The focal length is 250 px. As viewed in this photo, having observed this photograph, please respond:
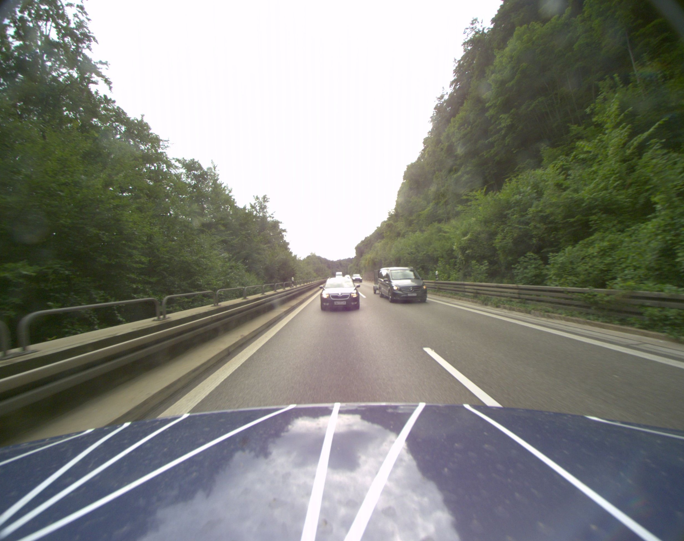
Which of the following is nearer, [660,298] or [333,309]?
[660,298]

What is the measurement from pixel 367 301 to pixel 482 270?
639 cm

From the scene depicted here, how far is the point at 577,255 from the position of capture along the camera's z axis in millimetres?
8681

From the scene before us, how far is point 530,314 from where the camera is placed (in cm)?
833

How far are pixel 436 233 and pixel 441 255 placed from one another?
5.84 metres

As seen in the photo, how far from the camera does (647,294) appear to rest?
5.77 m

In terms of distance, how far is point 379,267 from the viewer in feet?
144

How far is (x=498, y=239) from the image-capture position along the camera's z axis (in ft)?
43.1

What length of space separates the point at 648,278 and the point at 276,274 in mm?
30821

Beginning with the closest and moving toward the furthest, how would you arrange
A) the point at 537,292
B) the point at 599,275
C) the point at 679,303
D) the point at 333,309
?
the point at 679,303, the point at 599,275, the point at 537,292, the point at 333,309

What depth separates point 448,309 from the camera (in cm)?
1113

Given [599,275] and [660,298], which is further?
[599,275]

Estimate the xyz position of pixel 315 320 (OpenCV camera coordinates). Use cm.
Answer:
(-103, 190, 937)

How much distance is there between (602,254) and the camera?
7788 mm

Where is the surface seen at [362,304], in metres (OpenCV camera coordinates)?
(1.12, 1.90, 14.01)

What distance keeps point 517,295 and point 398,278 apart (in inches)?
316

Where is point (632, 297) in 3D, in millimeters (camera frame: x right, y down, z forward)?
(6512, 607, 5753)

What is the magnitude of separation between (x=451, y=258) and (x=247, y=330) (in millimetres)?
16654

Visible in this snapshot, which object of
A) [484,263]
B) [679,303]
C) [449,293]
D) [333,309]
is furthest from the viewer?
[449,293]

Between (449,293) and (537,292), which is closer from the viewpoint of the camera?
(537,292)

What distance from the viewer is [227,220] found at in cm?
3630

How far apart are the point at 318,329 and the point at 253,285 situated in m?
15.4

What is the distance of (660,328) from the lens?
518 cm
